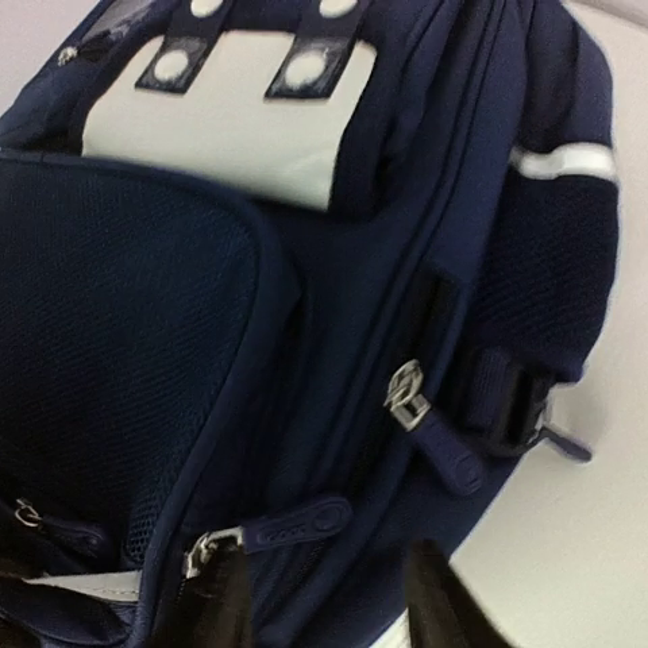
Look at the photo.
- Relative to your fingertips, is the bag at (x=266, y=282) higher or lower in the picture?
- Higher.
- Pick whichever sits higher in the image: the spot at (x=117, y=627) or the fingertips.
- The fingertips.
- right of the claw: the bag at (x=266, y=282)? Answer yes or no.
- no
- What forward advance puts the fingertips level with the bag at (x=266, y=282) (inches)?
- Approx. 1.5 inches.
